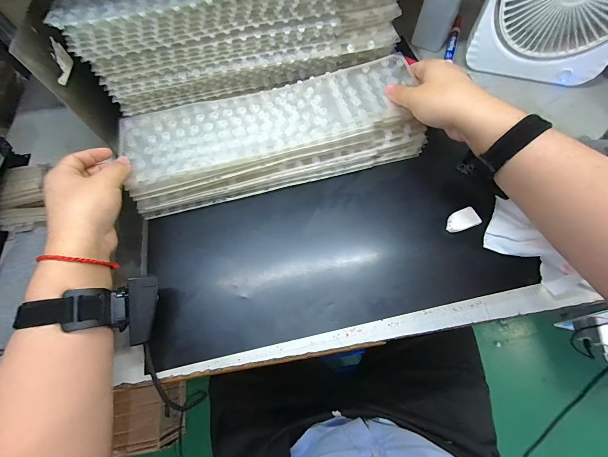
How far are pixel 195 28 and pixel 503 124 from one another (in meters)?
0.367

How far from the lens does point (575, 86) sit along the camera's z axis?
0.448 m

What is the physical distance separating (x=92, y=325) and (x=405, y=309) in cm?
31.5

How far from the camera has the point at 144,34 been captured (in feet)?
1.113

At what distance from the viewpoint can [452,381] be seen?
46.7 centimetres

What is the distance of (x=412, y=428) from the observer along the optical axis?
0.419m

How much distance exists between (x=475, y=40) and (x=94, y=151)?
0.581 meters

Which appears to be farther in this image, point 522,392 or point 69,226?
point 522,392

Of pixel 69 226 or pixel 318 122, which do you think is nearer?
pixel 69 226

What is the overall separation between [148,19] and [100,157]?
0.175 metres

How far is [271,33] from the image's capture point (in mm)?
362

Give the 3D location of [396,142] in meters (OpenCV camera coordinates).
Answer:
(0.132, -0.123, 0.394)

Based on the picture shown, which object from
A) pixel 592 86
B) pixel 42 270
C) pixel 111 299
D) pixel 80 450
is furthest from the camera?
pixel 592 86

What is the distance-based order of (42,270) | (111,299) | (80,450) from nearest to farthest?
1. (80,450)
2. (42,270)
3. (111,299)

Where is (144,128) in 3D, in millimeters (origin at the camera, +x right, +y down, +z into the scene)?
(-220, -138, 380)

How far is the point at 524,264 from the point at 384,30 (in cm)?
36.3

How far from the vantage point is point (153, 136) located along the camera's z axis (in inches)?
14.62

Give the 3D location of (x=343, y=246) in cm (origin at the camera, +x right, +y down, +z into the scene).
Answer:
(5.0, 2.3, 35.1)

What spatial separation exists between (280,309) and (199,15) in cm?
36.4

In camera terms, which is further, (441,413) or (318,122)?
(441,413)

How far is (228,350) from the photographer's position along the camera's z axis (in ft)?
0.997

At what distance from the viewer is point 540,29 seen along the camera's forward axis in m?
0.400

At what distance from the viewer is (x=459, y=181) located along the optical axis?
1.321ft
